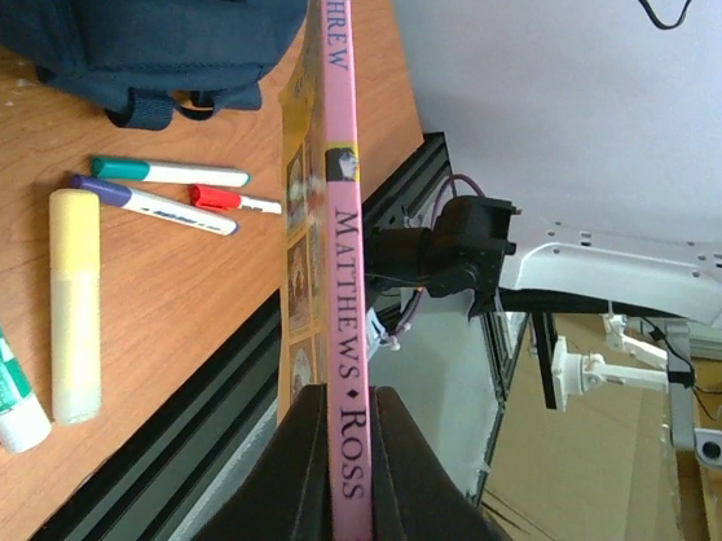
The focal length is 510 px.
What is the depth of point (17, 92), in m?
0.248
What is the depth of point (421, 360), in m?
0.664
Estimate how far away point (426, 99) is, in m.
0.767
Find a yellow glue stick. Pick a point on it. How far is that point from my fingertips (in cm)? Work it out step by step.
Where the fingertips would meet: pixel (349, 415), depth ≈ 9.5 cm
Yellow glue stick: pixel (73, 207), depth ≈ 25.1 cm
Ahead = object depth - fingertip depth = 25.1 - 9.5 = 15.6 cm
Right of the fingertips ≈ -13.7 cm
Down from the fingertips ≈ -4.7 cm
Straight-line distance = √(ahead² + right² + down²) = √(15.6² + (-13.7)² + (-4.7)²) = 21.3 cm
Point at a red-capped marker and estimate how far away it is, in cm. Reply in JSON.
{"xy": [211, 198], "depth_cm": 34.6}
